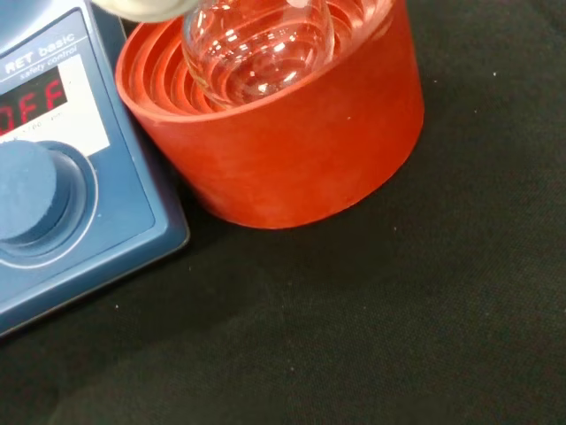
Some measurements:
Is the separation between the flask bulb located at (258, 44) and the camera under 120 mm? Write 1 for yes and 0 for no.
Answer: 0
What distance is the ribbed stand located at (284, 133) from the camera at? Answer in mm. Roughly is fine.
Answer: About 147 mm
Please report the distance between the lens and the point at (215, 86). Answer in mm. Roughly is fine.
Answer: About 174 mm
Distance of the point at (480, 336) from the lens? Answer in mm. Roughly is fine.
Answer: About 137 mm
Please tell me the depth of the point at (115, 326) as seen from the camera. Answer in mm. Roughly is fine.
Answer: About 175 mm
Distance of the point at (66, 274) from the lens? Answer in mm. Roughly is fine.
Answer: About 161 mm
